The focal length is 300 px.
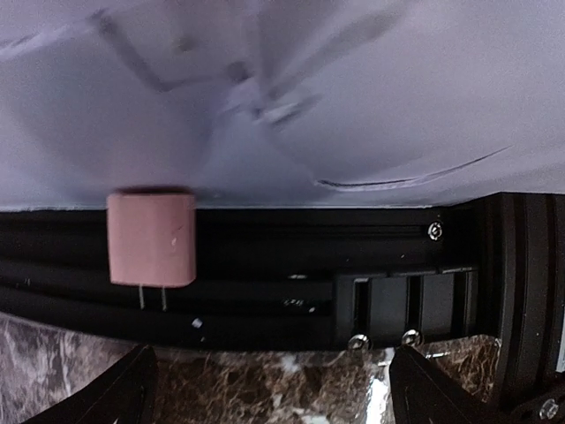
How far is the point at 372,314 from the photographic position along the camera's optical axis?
5.43 inches

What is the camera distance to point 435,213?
6.56 inches

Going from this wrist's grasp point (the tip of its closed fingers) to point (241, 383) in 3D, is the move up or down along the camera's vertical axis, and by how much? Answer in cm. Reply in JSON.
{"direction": "down", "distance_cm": 2.5}

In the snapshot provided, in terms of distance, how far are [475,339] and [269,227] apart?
0.417ft

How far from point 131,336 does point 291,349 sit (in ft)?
0.261

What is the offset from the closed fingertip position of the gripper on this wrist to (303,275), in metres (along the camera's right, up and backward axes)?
(0.015, 0.018, -0.068)

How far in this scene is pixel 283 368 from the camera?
0.122m

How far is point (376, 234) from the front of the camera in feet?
0.543

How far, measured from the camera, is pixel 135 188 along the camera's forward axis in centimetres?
12.5

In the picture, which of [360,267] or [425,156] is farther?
[360,267]

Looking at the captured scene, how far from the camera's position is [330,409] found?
0.389 ft

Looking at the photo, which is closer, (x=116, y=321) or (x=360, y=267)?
(x=116, y=321)

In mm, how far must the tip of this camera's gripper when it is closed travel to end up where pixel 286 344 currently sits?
44

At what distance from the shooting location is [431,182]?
11.6 centimetres

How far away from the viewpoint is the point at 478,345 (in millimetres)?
120

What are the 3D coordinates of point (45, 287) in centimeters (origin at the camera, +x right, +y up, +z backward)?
(-13.5, -4.4, -13.9)

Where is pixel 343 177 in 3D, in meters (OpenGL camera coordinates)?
(0.026, 0.014, -0.113)

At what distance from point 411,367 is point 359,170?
6.9 centimetres

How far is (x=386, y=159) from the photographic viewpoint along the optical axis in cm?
9.4

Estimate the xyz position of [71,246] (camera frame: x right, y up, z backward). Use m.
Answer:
(-0.124, -0.020, -0.155)

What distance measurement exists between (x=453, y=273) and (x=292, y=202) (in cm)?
9.5

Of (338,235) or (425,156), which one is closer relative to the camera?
(425,156)

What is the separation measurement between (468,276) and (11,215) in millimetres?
298

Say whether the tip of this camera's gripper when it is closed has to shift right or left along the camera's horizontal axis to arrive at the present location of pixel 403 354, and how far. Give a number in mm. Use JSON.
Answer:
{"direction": "right", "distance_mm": 42}

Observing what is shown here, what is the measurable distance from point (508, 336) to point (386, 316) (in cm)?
7.3
